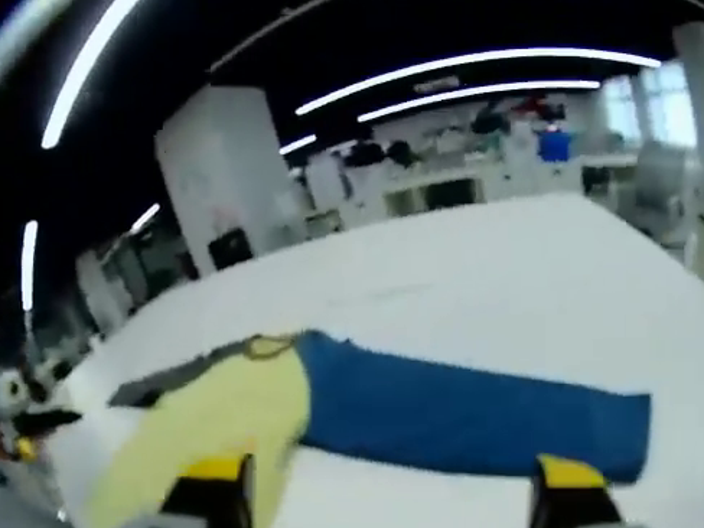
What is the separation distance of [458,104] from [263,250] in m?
5.008

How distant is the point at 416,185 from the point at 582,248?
2.137 meters

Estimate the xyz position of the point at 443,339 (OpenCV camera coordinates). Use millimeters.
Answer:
(109, 89, 338)

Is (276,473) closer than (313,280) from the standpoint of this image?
Yes

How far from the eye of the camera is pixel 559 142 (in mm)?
1872

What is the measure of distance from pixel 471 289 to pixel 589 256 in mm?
231

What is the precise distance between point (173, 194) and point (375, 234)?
2988 millimetres

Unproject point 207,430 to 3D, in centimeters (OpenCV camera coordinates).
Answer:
(-19.4, 20.1, 31.2)

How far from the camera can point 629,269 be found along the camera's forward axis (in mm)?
320

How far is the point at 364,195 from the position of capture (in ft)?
8.110

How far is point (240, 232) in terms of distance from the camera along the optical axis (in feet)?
9.112

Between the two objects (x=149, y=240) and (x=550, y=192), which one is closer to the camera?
(x=550, y=192)

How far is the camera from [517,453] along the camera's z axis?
16.3 centimetres

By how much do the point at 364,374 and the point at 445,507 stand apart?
0.610 feet

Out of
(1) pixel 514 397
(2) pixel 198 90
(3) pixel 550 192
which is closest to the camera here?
(1) pixel 514 397

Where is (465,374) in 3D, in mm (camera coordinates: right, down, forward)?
(111, 107, 268)

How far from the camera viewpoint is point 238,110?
9.510 feet

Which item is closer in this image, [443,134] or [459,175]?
[459,175]

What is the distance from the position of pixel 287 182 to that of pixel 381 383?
348.9 centimetres

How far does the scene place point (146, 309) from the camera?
152.2 centimetres

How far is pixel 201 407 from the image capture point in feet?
1.196

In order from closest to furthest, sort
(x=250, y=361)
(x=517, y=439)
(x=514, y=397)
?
1. (x=517, y=439)
2. (x=514, y=397)
3. (x=250, y=361)

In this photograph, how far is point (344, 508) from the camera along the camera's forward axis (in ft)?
0.564
